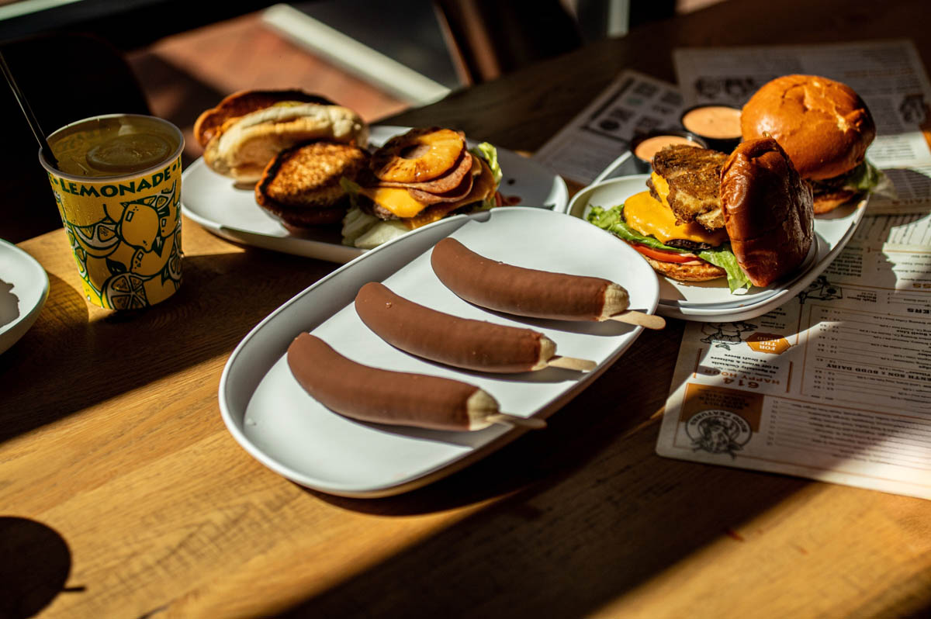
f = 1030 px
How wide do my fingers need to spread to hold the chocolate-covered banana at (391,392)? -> That'd be about 32 mm.
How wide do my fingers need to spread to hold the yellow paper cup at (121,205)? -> That'd be about 88 mm.
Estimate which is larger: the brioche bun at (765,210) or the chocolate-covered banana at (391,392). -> I'd go with the chocolate-covered banana.
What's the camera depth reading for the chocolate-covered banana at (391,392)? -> That's 633 mm.
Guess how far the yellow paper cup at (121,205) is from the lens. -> Looks like 750 mm.
